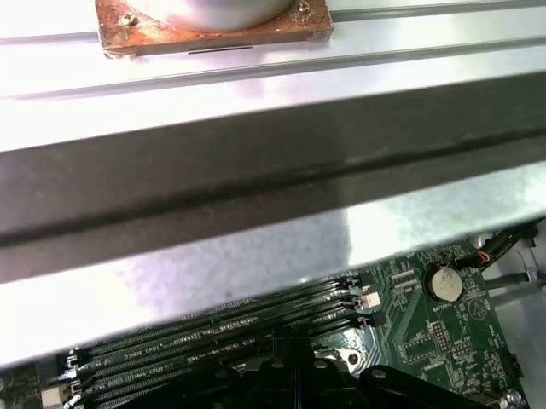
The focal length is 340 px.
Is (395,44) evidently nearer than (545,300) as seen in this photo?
No

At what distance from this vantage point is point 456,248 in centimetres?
20.7

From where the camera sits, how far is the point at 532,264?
0.760ft

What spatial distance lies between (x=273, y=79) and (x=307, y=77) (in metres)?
0.024

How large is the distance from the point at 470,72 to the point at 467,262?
15.1 cm

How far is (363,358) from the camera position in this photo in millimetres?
180

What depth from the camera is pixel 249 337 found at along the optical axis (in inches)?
6.73

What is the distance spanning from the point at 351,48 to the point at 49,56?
200mm

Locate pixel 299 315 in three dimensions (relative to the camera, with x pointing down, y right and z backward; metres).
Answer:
(0.056, 0.015, -0.177)

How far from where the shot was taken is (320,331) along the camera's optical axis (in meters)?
0.178

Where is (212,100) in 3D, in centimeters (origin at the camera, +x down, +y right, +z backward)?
(-6.9, -3.8, -21.8)

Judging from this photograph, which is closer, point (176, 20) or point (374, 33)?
point (176, 20)

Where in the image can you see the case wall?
[256, 169]

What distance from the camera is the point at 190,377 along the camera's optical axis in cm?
10.2

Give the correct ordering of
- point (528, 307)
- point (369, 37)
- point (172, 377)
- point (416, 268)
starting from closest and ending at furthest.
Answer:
point (172, 377), point (416, 268), point (528, 307), point (369, 37)

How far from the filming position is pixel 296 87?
0.758 ft

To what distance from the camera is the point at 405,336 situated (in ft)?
0.616

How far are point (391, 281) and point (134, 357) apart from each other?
0.463 feet
